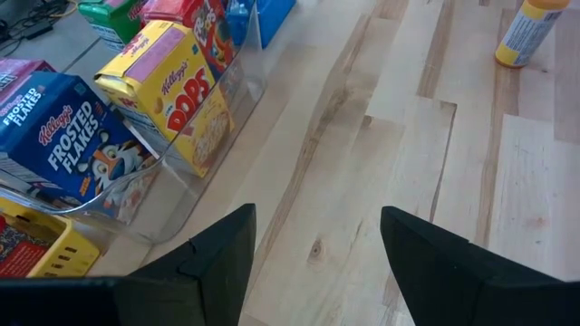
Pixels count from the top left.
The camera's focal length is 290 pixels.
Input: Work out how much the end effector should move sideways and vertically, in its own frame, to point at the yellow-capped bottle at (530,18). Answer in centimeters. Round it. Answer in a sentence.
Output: Aligning the claw with the yellow-capped bottle at (530,18) in the end effector's frame takes 22 cm to the right and 9 cm up.
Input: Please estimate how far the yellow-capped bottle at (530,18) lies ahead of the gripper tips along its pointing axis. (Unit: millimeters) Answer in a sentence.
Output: Only counting the approach direction, the yellow-capped bottle at (530,18) is forward of the fingertip plane by 217 mm.
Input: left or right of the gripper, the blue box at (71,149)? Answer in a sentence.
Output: With the gripper as reference, the blue box at (71,149) sits to the left.
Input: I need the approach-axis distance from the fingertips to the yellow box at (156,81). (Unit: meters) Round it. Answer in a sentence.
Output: Depth-wise, along the approach, the yellow box at (156,81) lies in front of the fingers by 0.12 m.
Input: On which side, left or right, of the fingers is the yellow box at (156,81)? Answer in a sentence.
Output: Horizontally, the yellow box at (156,81) is offset from the gripper to the left.
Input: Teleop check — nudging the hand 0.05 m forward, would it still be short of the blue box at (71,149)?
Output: yes
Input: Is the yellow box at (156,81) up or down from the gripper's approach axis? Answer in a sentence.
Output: In the end effector's frame, the vertical direction toward the yellow box at (156,81) is up.
